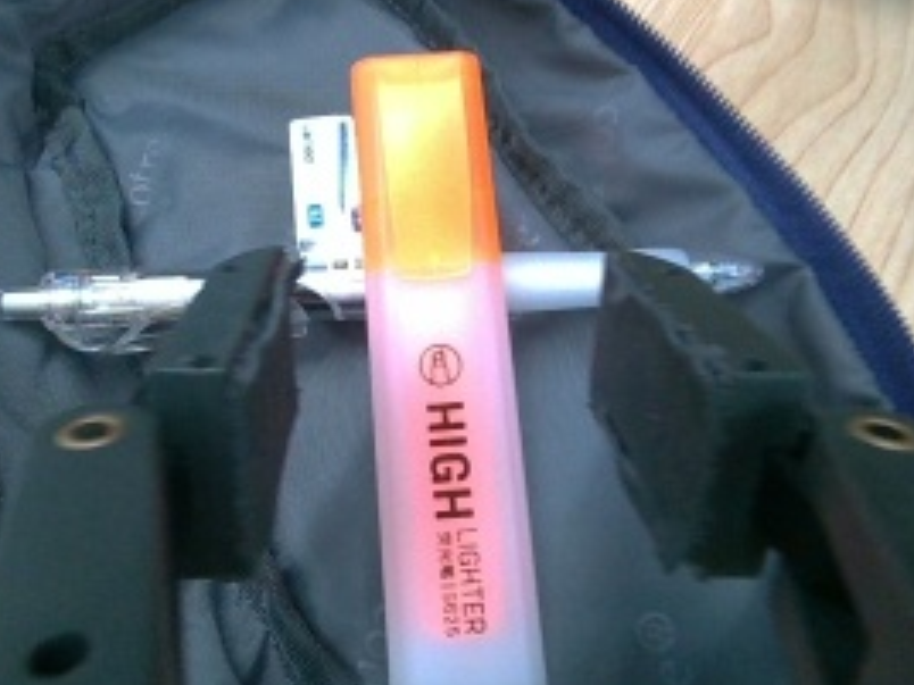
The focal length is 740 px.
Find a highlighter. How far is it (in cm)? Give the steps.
Pixel: (462, 608)
Opposite edges: (374, 397), (514, 388)
Size in the image = sqrt((514 - 374)^2 + (397 - 388)^2) = 140 px
Physical size ≈ 2.3 cm
Distance = focal length * physical size / size in the image = 740 * 2.3 / 140 = 12.2 cm
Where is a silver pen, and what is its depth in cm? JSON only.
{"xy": [104, 311], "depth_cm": 14.1}
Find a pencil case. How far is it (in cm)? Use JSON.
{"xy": [69, 144], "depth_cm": 17.6}
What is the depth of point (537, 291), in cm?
14.2
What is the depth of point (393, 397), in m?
0.124
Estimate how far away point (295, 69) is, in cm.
18.1
